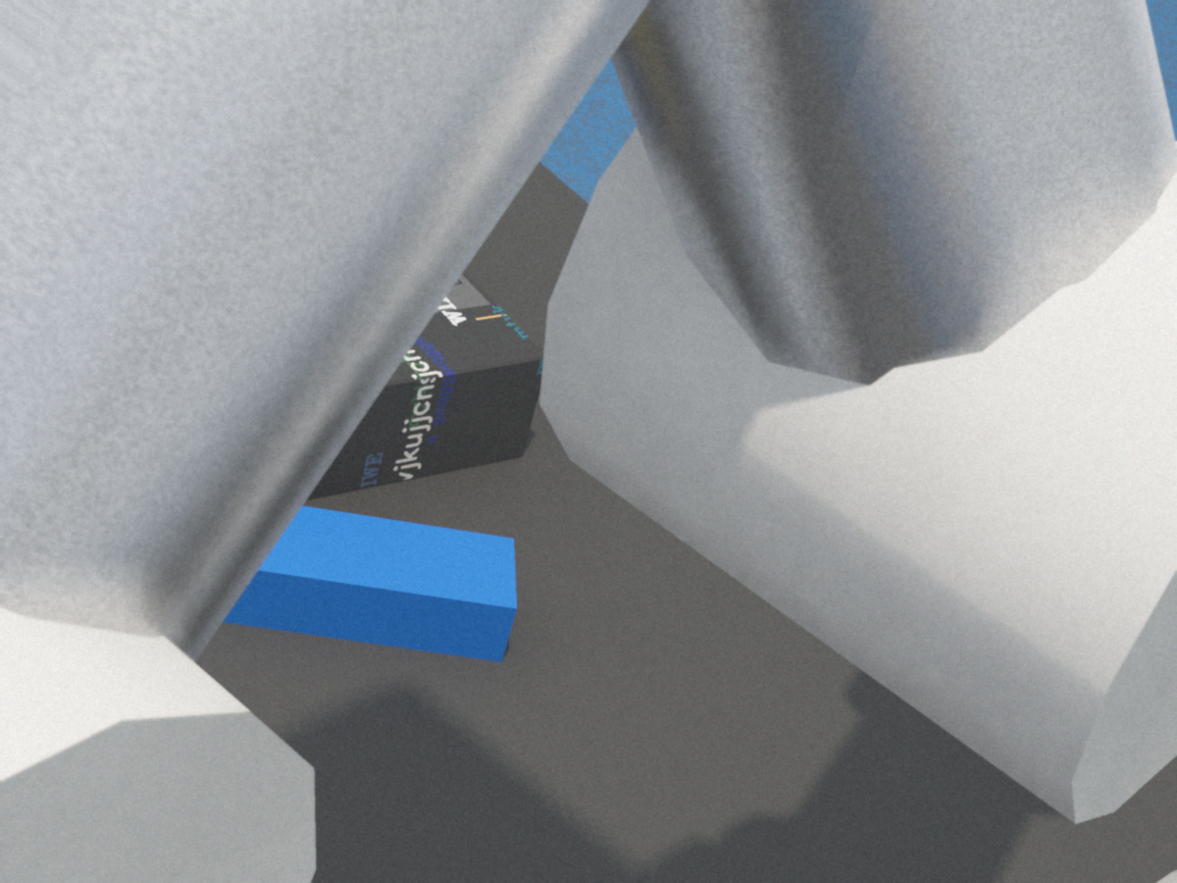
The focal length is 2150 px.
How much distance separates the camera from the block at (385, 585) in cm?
The block at (385, 585) sits about 56.3cm away.

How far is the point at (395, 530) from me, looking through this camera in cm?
Estimated at 58.3cm.

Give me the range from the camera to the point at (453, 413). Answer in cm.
62.9cm, roughly.

